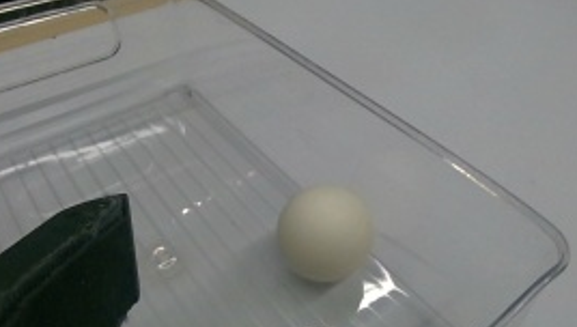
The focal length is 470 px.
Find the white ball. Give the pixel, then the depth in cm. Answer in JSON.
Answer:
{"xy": [326, 235], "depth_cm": 19.1}

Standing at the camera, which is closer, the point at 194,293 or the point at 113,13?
the point at 194,293

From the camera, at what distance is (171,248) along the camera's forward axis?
0.770 feet

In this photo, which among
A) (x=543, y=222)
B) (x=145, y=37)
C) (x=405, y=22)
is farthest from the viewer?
(x=405, y=22)

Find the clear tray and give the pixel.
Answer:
[515, 214]

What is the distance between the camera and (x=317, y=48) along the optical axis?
15.14 inches

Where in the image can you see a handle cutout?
[29, 50]

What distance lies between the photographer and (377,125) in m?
0.180

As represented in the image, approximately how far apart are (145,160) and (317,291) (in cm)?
13.5

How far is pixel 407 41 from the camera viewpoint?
1.277 ft

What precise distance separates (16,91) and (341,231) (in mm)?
249

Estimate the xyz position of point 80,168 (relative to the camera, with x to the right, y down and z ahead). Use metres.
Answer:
(-0.120, 0.003, 0.280)

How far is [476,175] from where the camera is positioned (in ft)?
0.496

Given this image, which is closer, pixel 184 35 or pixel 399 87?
pixel 184 35

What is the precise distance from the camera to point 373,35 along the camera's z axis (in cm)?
39.9

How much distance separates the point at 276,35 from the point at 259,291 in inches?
9.90

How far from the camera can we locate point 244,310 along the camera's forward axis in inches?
8.15

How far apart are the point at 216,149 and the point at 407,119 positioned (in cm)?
12.7

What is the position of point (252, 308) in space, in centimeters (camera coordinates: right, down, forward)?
(-1.5, 6.5, 20.8)

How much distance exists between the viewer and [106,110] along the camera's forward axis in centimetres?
32.2
